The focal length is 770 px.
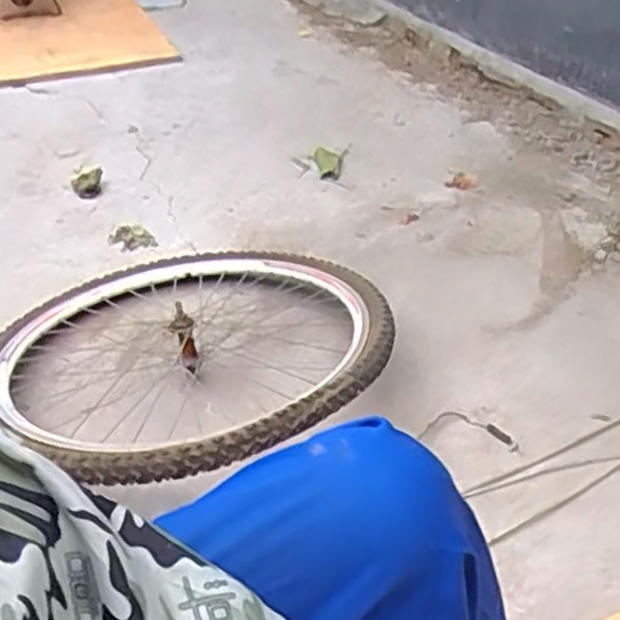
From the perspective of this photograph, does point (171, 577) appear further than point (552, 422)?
No

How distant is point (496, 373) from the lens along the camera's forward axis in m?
1.238

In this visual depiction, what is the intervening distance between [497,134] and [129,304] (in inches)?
42.72

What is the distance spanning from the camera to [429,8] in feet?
7.752

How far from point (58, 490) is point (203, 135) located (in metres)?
1.775

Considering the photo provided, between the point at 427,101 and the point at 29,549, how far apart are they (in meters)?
1.951

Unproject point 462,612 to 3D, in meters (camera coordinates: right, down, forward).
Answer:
(0.078, 0.155, 0.383)

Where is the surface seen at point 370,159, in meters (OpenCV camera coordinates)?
(0.147, -0.360, 1.873)

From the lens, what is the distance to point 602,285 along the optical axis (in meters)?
1.406

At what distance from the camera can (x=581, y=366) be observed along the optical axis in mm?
1226

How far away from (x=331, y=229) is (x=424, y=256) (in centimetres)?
20.7

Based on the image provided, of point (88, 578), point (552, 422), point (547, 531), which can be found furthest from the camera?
point (552, 422)

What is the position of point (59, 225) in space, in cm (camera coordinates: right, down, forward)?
(-51.6, -17.2, 167.0)

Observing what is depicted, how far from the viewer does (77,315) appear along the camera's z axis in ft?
4.372

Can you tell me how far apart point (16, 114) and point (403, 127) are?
3.467ft

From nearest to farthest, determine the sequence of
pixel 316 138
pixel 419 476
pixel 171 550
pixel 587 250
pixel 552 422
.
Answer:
pixel 171 550 → pixel 419 476 → pixel 552 422 → pixel 587 250 → pixel 316 138

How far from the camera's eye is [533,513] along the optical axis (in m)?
0.993

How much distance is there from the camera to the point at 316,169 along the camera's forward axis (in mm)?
1838

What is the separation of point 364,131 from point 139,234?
2.215 feet

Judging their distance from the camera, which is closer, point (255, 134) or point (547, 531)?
point (547, 531)

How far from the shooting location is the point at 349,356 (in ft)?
3.593

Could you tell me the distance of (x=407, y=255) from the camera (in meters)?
1.528

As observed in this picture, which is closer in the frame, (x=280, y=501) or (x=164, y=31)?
(x=280, y=501)
